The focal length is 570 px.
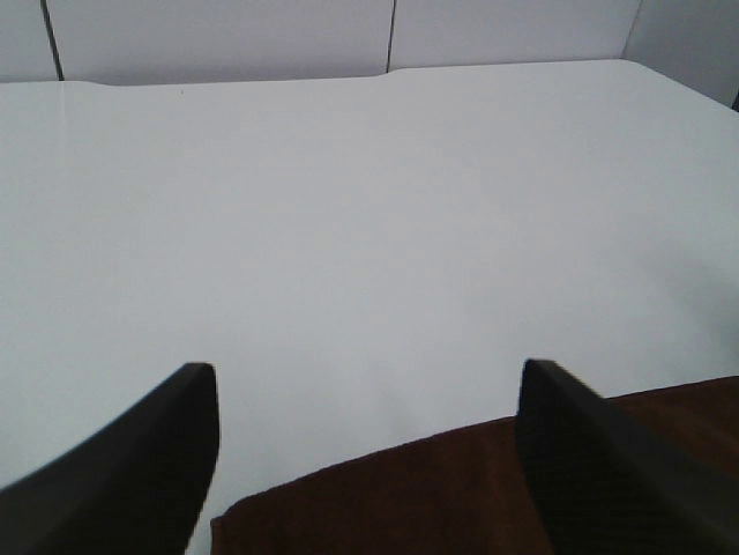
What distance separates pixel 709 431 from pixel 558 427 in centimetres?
28.4

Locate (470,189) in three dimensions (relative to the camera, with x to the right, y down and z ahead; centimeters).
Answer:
(9.6, -5.9, 53.1)

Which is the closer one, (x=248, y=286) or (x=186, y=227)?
(x=248, y=286)

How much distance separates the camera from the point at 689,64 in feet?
3.34

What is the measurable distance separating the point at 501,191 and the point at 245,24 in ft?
1.25

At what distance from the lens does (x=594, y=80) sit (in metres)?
0.81

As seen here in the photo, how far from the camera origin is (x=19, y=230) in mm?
425

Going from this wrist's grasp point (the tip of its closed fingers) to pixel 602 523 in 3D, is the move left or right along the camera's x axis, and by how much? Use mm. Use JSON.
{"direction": "right", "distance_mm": 35}

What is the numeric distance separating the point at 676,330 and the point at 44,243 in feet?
1.47

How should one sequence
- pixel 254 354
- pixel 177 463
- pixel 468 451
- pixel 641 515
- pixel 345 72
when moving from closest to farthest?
pixel 641 515
pixel 177 463
pixel 468 451
pixel 254 354
pixel 345 72

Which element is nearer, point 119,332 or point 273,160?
point 119,332

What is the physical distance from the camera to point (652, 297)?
16.52 inches

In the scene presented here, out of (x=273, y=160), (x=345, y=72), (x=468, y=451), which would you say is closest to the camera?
(x=468, y=451)

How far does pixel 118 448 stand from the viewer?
0.08m

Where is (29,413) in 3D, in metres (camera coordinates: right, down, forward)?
(-0.177, 0.084, 0.301)

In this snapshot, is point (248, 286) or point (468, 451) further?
point (248, 286)

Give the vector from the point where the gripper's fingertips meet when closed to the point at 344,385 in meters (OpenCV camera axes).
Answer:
(-0.013, 0.046, 0.211)

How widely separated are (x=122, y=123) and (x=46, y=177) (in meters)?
0.12

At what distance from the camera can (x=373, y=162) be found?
558 millimetres

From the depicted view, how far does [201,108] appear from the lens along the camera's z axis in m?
0.63

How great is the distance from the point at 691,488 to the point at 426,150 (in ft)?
1.75

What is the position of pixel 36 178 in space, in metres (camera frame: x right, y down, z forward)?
(-0.279, -0.062, 0.485)

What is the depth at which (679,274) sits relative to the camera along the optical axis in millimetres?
446

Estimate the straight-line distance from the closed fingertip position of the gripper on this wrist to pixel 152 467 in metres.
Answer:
0.05

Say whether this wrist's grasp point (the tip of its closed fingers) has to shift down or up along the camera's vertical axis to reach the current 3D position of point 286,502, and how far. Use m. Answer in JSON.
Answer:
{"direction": "down", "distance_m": 0.085}

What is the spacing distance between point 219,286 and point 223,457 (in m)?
0.13

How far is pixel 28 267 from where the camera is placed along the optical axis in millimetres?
393
